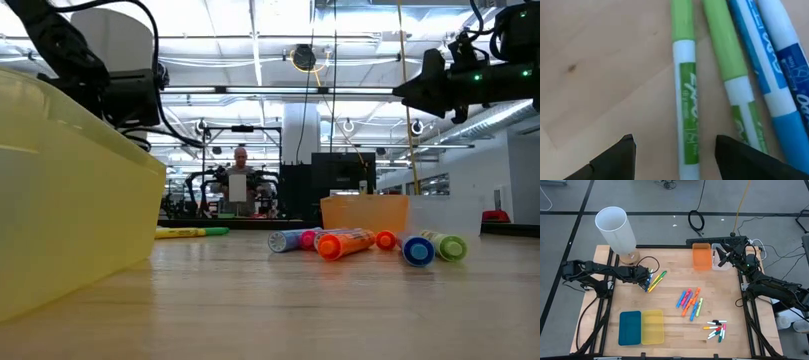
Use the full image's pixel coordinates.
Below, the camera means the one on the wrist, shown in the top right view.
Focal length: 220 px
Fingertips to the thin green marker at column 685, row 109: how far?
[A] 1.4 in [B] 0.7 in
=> [B] 0.7 in
